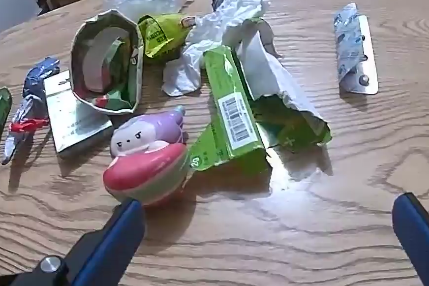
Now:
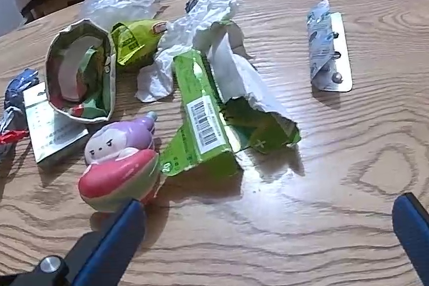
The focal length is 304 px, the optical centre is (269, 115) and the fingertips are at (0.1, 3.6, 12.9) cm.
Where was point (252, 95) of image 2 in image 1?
[286, 93]
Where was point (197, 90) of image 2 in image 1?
[228, 86]
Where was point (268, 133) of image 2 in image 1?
[298, 132]
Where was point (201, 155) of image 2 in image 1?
[233, 151]
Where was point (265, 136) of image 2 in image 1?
[294, 134]
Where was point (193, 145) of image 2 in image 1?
[224, 141]
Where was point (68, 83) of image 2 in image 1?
[92, 73]
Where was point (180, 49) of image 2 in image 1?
[209, 45]
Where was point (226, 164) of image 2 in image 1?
[257, 160]
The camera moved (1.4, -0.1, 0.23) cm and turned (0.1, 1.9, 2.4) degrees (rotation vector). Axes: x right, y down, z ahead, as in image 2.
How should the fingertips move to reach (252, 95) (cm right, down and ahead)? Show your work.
Same point in image 1: (286, 93)
Lens distortion: small
Without the rotation = (286, 93) rotated by (-0.1, -1.9, -2.4) degrees = (275, 93)
Disparity in x = 275 - 252 = 23 px
Pixels from centre = 275 - 269 = 6 px
Depth = (focal length · move right - pixels from centre · move ahead) / disparity = (304 · 1.4 - 6 · 0.23) / 23 = (425.6 - 1.38) / 23 = 424.22 / 23 = 18.4 cm
Right of the camera = (x - centre x) · depth / focal length = (252 - 269) · 18.4 / 304 = -1.0 cm
Down from the camera = (y - centre y) · depth / focal length = (95 - 115) · 18.4 / 304 = -1.2 cm
Offset = (right, down, depth) - fingertips = (-1.0, -1.2, 18.4) - (0.1, 3.6, 12.9) = (-1.1, -4.8, 5.5) cm
Between the fingers? no
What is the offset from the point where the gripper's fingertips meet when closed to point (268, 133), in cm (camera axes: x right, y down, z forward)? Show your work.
Same point in image 1: (298, 132)
Lens distortion: small
Without the rotation = (298, 132) rotated by (-0.1, -1.9, -2.4) degrees = (289, 131)
Disparity in x = 289 - 268 = 21 px
Pixels from centre = 289 - 269 = 20 px
Depth = (focal length · move right - pixels from centre · move ahead) / disparity = (304 · 1.4 - 20 · 0.23) / 21 = (425.6 - 4.6) / 21 = 421 / 21 = 20.0 cm
Right of the camera = (x - centre x) · depth / focal length = (268 - 269) · 20.0 / 304 = -0.1 cm
Down from the camera = (y - centre y) · depth / focal length = (133 - 115) · 20.0 / 304 = 1.2 cm
Offset = (right, down, depth) - fingertips = (-0.1, 1.2, 20.0) - (0.1, 3.6, 12.9) = (-0.2, -2.4, 7.1) cm
Between the fingers? no
